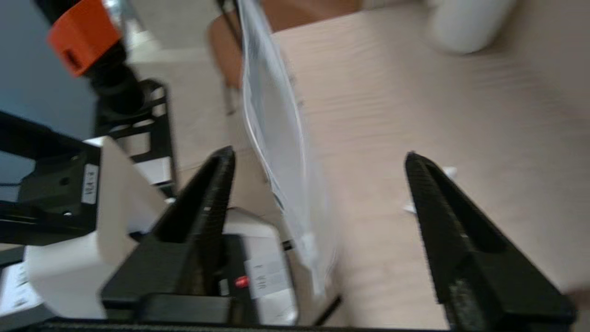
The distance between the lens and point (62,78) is 90.3 centimetres.
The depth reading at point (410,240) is 30.9 centimetres.
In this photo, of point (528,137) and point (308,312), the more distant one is point (308,312).
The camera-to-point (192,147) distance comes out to 137.6 centimetres.
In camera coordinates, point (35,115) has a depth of 84.1 centimetres.
